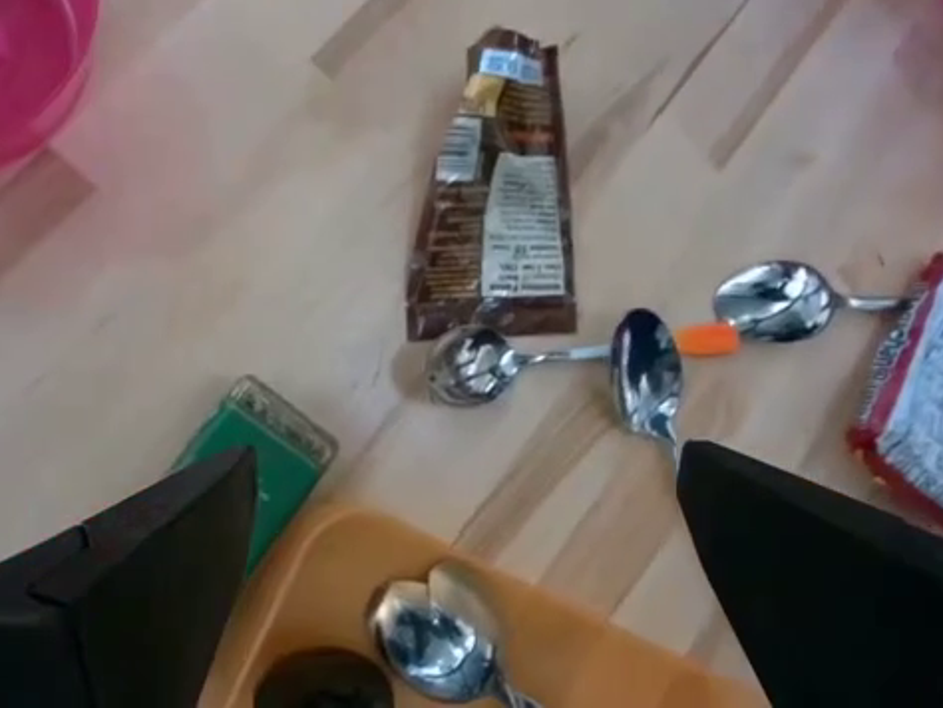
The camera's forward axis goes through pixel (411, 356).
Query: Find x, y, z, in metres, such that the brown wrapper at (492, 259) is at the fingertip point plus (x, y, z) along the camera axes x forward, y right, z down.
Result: (0.166, 0.024, -0.060)
